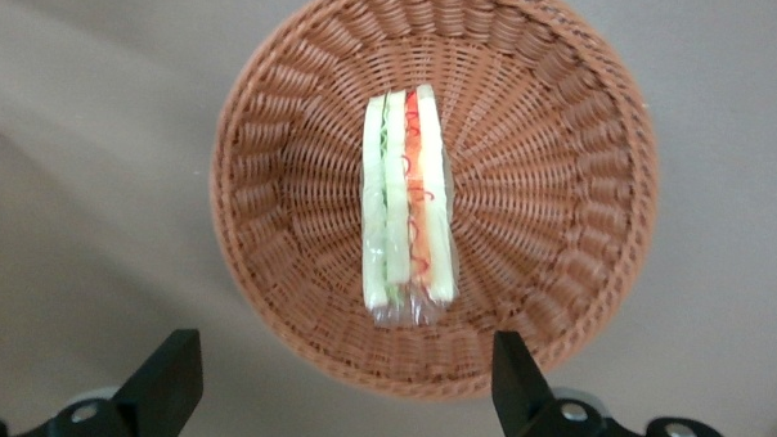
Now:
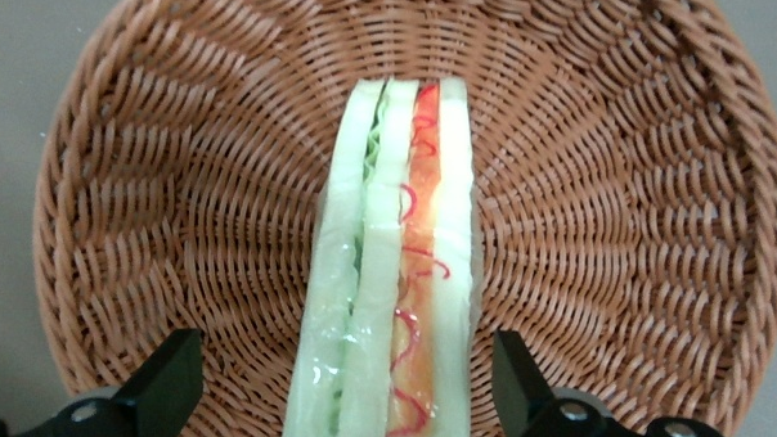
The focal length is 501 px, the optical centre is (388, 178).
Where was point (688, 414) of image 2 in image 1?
[614, 255]
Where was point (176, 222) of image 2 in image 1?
[285, 206]
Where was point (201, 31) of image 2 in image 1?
[274, 94]
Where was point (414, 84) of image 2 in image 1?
[403, 92]
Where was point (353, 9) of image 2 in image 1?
[357, 54]
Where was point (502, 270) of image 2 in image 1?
[486, 192]
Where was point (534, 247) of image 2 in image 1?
[502, 174]
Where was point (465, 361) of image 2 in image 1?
[446, 237]
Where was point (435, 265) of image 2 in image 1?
[425, 194]
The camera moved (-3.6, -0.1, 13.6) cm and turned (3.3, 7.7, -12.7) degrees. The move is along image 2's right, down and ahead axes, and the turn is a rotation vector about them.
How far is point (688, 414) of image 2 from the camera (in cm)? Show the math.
Same point in image 1: (614, 255)
Lens distortion: small
Without the rotation = (614, 255) rotated by (-3.3, -7.7, 12.7) degrees = (516, 319)
Parallax in x = 516 - 688 = -172 px
Pixels from centre = 516 - 388 = 128 px
Depth = (focal length * move right - pixels from centre * move ahead) / parallax = (501 * (-3.6) - 128 * 13.6) / (-172) = (-1803.6 - 1740.8) / (-172) = -3544.4 / (-172) = 20.6 cm
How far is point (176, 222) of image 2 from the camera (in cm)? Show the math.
Same point in image 1: (285, 206)
Lens distortion: small
Without the rotation = (285, 206) rotated by (-3.3, -7.7, 12.7) degrees = (205, 204)
Parallax in x = 205 - 176 = 29 px
Pixels from centre = 205 - 388 = -183 px
Depth = (focal length * move right - pixels from centre * move ahead) / parallax = (501 * (-3.6) - (-183) * 13.6) / 29 = (-1803.6 - (-2488.8)) / 29 = 685.2 / 29 = 23.6 cm
